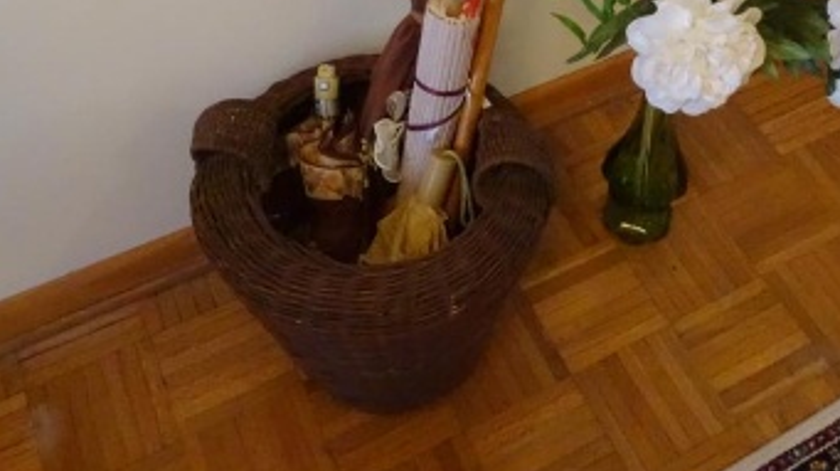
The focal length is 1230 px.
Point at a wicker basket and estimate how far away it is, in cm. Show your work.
Location: (353, 299)
Opposite edges: (190, 188), (503, 302)
Span in the image = √((503 − 190)² + (302 − 188)²) = 333 px
True span ≈ 34.8 cm
Distance from the camera = focal length × true span ÷ span in the image = 1230 × 34.8 ÷ 333 = 128.5 cm
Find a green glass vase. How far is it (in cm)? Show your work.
Location: (644, 178)
Opposite edges: (634, 242), (654, 107)
Span in the image = √((654 − 634)² + (242 − 107)²) = 136 px
True span ≈ 17.8 cm
Distance from the camera = focal length × true span ÷ span in the image = 1230 × 17.8 ÷ 136 = 161.0 cm
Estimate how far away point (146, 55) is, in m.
1.356
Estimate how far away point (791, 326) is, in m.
1.599
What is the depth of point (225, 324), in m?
1.556
